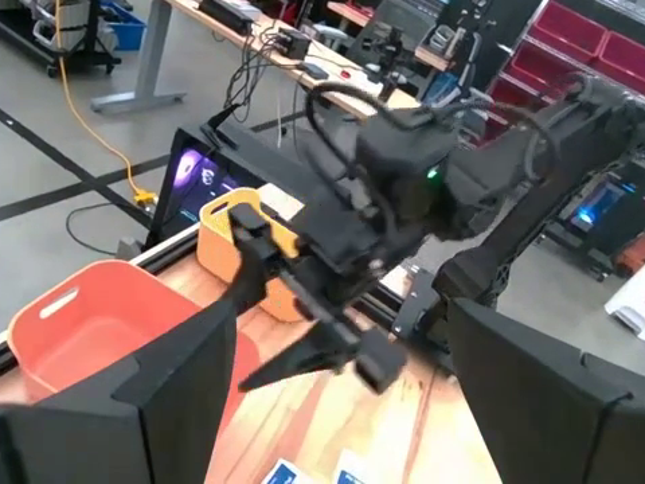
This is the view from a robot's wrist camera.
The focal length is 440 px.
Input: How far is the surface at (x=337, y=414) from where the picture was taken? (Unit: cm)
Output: 51.6 centimetres
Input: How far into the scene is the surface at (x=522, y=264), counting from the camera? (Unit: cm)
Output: 322.9 centimetres
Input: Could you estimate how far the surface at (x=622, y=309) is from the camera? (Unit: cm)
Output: 313.7 centimetres
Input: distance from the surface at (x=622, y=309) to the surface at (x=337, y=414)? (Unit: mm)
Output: 3376 millimetres
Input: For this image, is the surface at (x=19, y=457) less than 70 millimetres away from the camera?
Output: Yes
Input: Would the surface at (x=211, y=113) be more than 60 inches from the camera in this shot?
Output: Yes
